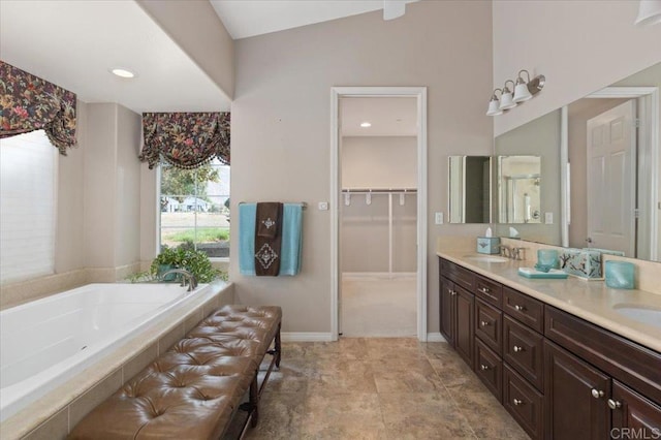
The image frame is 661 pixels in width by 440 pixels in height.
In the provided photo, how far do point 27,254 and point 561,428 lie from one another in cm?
362

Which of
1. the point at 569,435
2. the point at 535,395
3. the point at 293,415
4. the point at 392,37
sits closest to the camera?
the point at 569,435

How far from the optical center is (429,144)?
10.2 ft

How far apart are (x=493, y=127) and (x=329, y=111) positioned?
1.57 meters

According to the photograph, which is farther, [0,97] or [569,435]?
[0,97]

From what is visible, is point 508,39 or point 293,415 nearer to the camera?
point 293,415

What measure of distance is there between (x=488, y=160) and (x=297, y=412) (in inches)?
105

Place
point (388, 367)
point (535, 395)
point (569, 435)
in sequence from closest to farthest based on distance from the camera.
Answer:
point (569, 435) → point (535, 395) → point (388, 367)

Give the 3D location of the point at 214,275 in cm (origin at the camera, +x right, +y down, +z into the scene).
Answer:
(-114, 54, 320)

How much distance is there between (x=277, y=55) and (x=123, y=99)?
4.94 ft

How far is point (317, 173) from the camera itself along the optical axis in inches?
122

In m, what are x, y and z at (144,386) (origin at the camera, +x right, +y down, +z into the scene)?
(-0.75, 0.67, 1.31)

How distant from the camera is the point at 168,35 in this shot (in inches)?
77.3

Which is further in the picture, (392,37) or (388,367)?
(392,37)

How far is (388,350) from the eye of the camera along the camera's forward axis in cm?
288

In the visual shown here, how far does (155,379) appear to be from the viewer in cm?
137

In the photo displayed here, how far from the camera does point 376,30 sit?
3.09 meters

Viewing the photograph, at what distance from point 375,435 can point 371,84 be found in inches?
110

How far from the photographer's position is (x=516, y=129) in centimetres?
279

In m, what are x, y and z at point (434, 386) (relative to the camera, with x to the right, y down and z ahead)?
(0.72, 1.16, 2.27)

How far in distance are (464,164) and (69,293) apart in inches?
138

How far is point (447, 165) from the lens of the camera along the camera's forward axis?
3.10 m

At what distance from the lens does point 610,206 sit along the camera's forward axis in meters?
1.80
